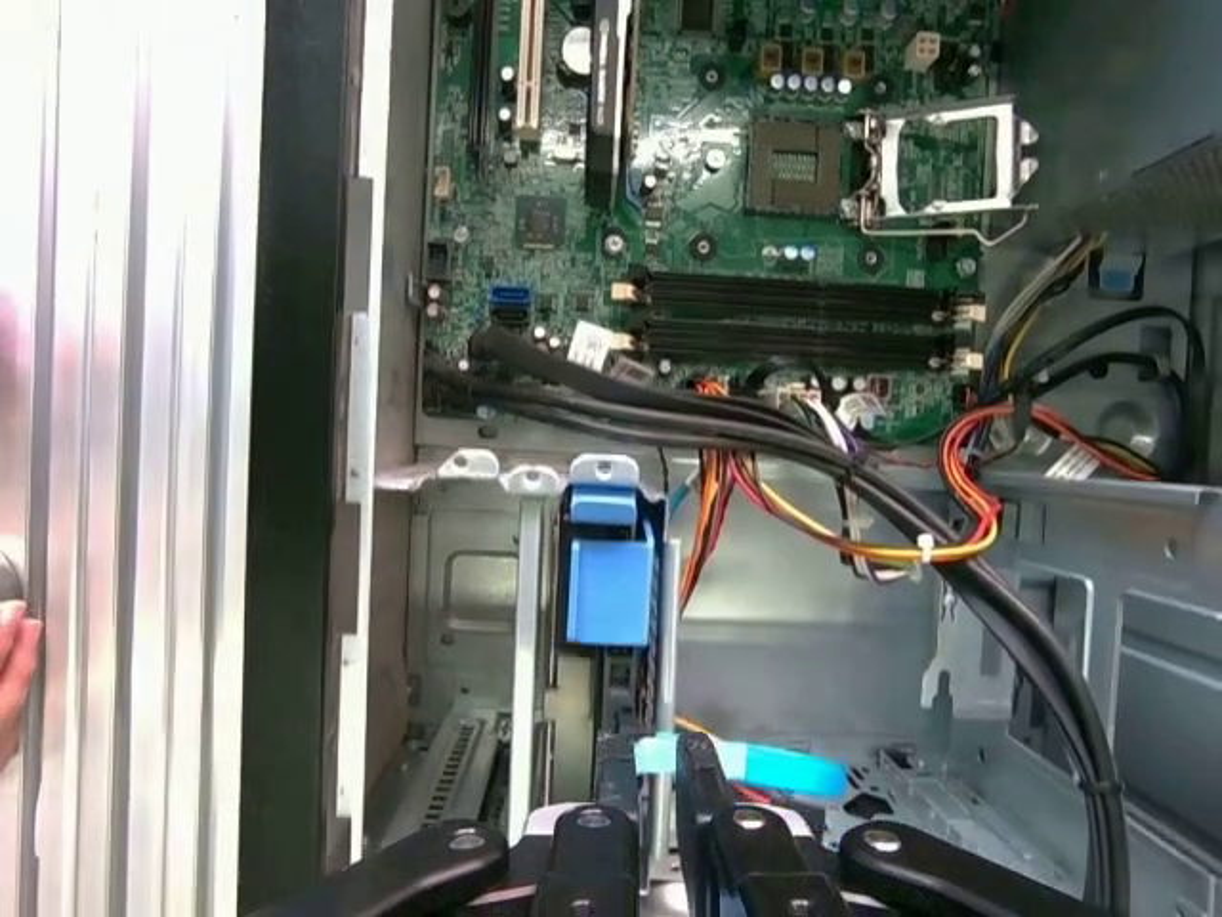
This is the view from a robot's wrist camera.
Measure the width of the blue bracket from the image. 2.2 cm or so.
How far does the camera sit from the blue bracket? 19.2 cm.
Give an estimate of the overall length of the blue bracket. About 4.1 cm, I think.
